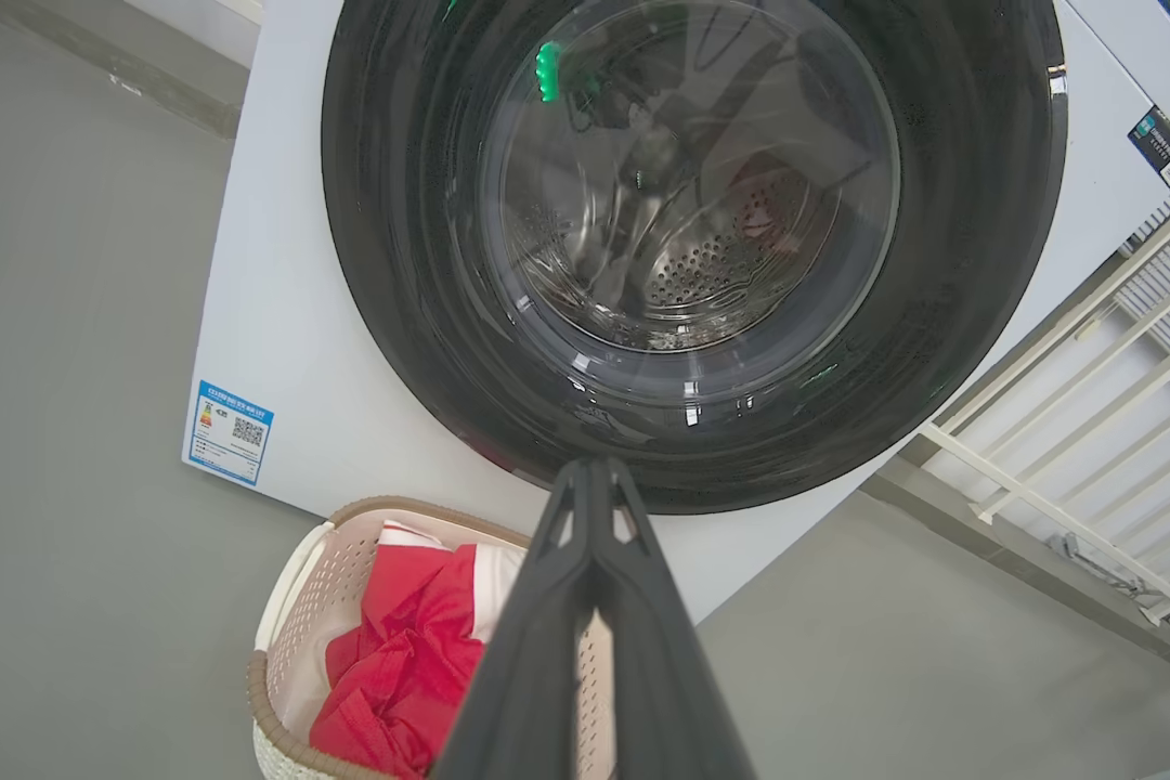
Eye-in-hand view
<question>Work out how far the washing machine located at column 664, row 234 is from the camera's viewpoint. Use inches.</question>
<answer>15.5</answer>
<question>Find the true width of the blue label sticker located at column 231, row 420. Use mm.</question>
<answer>64</answer>
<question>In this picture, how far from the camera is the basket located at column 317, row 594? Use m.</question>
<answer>0.389</answer>
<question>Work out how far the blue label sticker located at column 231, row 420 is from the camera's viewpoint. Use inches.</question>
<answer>17.4</answer>
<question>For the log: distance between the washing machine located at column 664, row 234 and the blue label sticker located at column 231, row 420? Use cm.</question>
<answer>39.1</answer>
